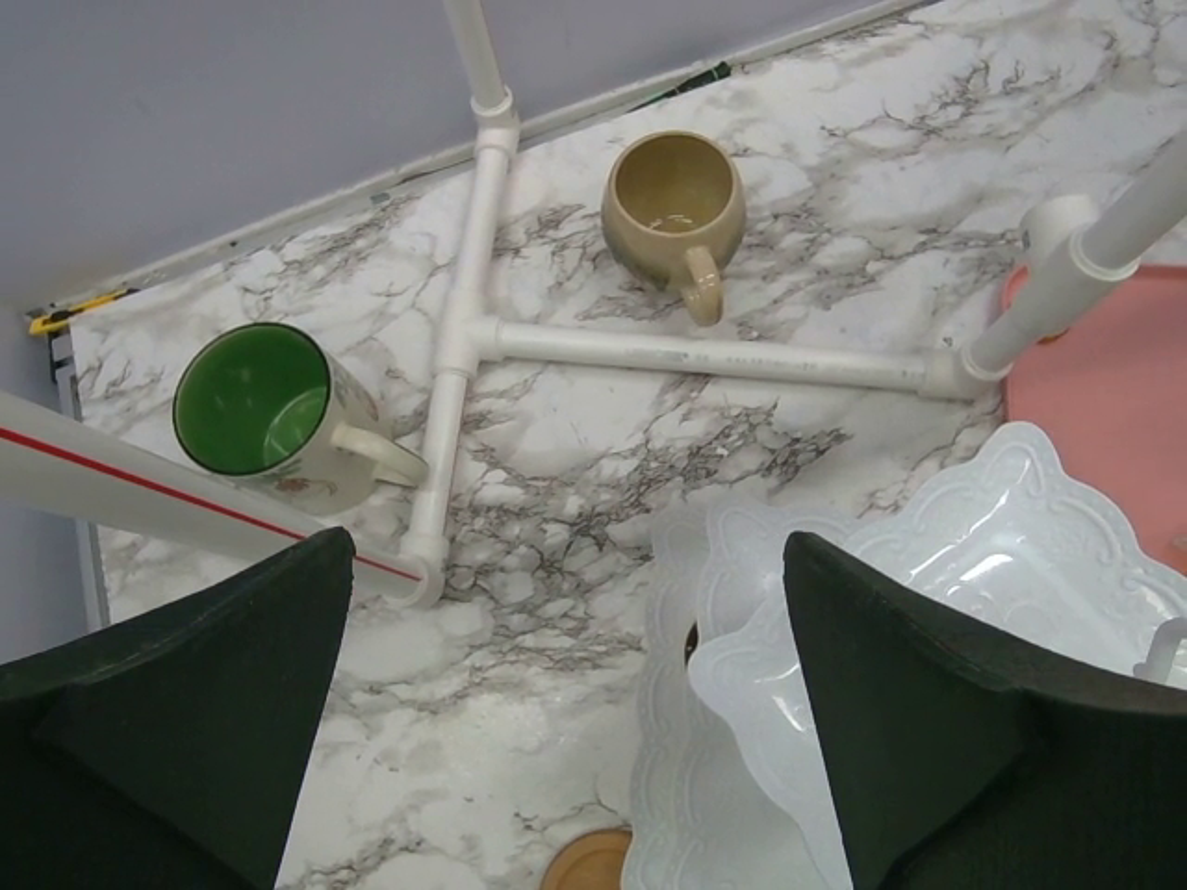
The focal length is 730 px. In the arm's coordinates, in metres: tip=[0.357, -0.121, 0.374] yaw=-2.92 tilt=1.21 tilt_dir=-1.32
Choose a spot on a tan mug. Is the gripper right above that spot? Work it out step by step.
Tan mug: at (674, 203)
Going straight down, the gripper lands at: (632, 658)
Offset right in the image ≈ 0.038 m
Offset up in the image ≈ 0.317 m
Image right, in the arm's axes = (cos(yaw), sin(yaw)) = (cos(-2.92), sin(-2.92)) = (-0.976, -0.220)
Image up, in the arm's axes = (-sin(yaw), cos(yaw)) = (0.220, -0.976)
Move = offset right × image right + offset up × image up = 0.038 × (-0.976, -0.220) + 0.317 × (0.220, -0.976) = (0.033, -0.318) m
Target = tip + move = (0.357, -0.121) + (0.033, -0.318) = (0.390, -0.439) m
Length of the move = √(0.033² + (-0.318)²) = 0.320 m
Lined up (within 0.02 m)? 0.320 ≥ 0.02, so no
